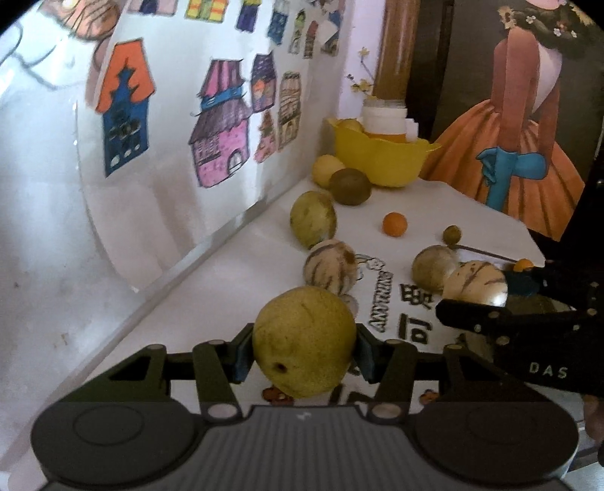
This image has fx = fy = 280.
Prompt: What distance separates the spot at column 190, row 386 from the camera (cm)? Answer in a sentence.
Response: Relative to the camera, the spot at column 190, row 386 sits at a depth of 15.6 cm.

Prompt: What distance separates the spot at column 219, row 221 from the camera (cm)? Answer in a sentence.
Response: Relative to the camera, the spot at column 219, row 221 sits at a depth of 24.3 cm.

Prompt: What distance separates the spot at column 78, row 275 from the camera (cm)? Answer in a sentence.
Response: Relative to the camera, the spot at column 78, row 275 sits at a depth of 12.8 cm.

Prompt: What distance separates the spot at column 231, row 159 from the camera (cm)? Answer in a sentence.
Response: Relative to the camera, the spot at column 231, row 159 sits at a depth of 23.7 cm.

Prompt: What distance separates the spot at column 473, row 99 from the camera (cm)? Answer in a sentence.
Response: Relative to the camera, the spot at column 473, row 99 sits at a depth of 59.3 cm.

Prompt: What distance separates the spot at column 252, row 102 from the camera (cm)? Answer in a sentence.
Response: Relative to the camera, the spot at column 252, row 102 sits at a depth of 23.0 cm.

